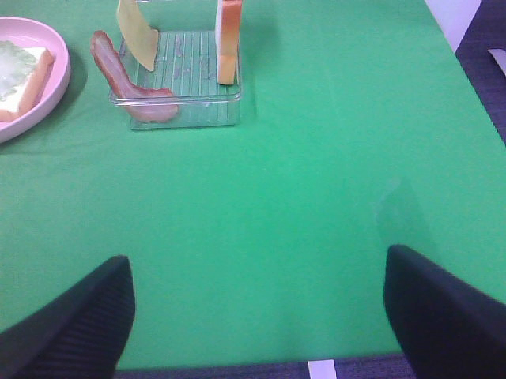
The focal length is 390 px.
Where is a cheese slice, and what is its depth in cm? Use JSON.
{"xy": [224, 28], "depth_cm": 40.3}
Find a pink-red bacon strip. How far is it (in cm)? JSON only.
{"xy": [103, 50], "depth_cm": 38.5}
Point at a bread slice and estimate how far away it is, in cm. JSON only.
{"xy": [18, 103], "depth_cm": 42.8}
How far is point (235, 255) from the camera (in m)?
0.354
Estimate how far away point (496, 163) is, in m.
0.411
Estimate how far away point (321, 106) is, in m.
0.459
